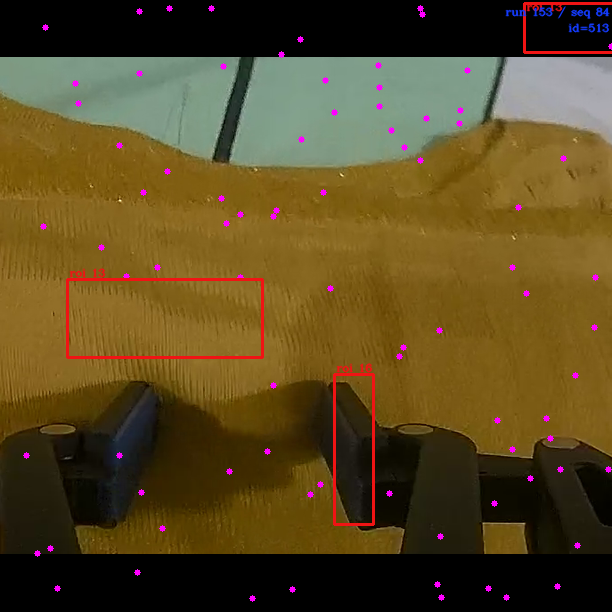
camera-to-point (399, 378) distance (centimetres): 16.7
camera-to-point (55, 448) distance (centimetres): 9.6
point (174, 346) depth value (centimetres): 15.6
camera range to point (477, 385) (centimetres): 17.2
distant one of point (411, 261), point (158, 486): point (411, 261)
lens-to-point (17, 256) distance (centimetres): 15.3
